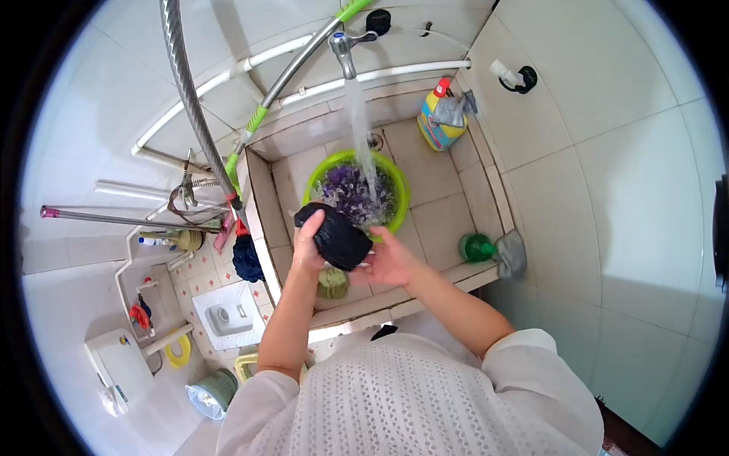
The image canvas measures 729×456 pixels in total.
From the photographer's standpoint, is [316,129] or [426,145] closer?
[316,129]

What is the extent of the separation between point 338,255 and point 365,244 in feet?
0.17

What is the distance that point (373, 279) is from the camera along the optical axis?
44.0 cm

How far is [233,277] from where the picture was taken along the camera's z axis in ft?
3.76

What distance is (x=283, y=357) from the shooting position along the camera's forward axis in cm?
32.2

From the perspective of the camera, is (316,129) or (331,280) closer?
(316,129)

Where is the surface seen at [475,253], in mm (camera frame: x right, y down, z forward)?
(297, 58, 657)

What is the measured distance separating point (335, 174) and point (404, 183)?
195 mm

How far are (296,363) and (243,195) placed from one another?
0.44 meters

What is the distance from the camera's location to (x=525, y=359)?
20.4cm

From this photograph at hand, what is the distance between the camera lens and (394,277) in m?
0.42

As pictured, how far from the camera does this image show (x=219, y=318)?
50.53 inches

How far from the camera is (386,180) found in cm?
61.9

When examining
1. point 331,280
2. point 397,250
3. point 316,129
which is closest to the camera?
point 397,250

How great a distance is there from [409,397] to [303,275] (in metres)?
0.26

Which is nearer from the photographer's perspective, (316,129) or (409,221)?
(316,129)

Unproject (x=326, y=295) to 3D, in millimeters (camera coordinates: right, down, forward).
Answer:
(-158, 191, 702)

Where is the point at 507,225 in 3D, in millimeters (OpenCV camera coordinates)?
(359, -25, 566)

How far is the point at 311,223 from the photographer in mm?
349

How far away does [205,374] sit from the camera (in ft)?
3.66

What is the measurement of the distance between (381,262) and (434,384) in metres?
0.25

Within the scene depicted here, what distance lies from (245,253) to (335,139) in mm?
583

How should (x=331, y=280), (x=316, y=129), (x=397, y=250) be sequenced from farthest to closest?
(x=331, y=280), (x=316, y=129), (x=397, y=250)
